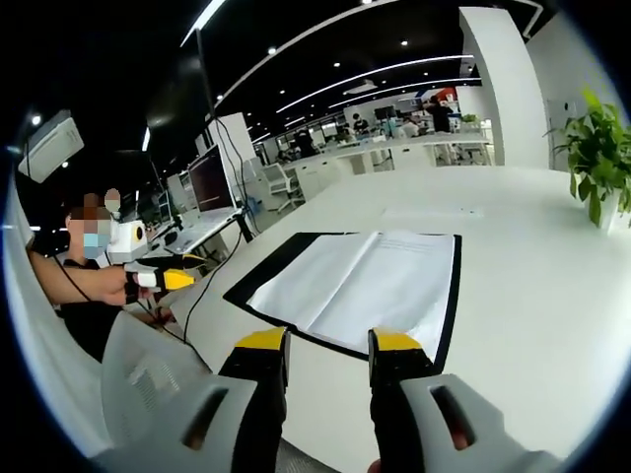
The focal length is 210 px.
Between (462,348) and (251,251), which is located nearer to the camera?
(462,348)

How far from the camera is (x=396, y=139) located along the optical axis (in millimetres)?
2932

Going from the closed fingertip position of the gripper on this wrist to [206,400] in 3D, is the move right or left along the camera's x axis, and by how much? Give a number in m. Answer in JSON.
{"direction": "left", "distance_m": 0.040}

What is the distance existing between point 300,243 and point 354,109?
19.205 ft

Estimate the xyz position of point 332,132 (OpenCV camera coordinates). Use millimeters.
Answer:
(244, -3000, 5194)

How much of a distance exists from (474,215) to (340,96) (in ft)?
20.25

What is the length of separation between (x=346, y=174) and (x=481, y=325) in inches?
111.58

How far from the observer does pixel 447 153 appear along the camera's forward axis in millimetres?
3436

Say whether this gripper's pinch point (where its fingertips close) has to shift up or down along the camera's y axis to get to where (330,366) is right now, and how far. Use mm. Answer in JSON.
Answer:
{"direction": "down", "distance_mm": 105}

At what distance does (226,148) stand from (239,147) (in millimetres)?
342

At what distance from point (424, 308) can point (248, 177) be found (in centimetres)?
408.6

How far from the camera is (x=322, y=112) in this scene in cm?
526.3

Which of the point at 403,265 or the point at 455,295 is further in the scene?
the point at 403,265

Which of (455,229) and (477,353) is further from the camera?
(455,229)

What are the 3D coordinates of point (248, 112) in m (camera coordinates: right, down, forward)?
(-1.977, -3.387, 4.477)

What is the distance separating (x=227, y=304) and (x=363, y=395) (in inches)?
14.30

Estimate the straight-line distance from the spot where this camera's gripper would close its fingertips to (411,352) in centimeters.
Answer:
6.0

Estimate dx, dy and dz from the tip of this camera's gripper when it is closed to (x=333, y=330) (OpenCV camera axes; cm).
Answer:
(1.0, 6.8, 15.6)

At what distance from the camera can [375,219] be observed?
0.60 metres

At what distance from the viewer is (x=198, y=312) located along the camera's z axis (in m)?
0.43

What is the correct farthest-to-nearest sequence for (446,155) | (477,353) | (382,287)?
(446,155) > (382,287) > (477,353)

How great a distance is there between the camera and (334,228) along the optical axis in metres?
0.63

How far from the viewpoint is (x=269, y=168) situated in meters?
3.32

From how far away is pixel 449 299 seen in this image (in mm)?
267

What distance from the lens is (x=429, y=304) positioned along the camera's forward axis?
0.865 ft

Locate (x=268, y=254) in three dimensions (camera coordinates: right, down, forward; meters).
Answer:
(-0.165, 0.041, 0.606)

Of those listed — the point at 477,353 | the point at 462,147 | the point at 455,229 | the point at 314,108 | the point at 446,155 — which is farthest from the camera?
the point at 314,108
